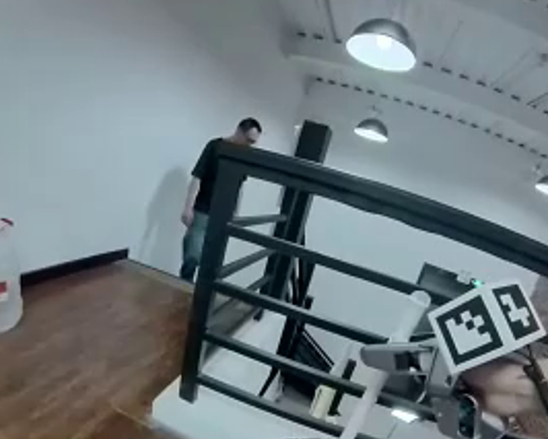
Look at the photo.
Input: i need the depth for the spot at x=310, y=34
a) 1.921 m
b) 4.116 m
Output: b) 4.116 m
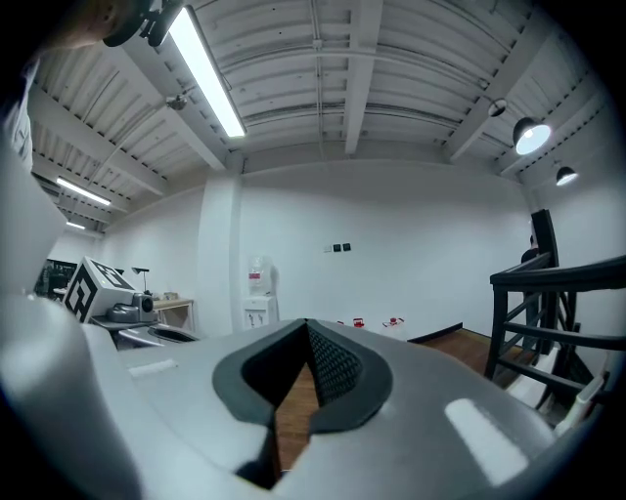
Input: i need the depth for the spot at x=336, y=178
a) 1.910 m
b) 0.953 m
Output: a) 1.910 m
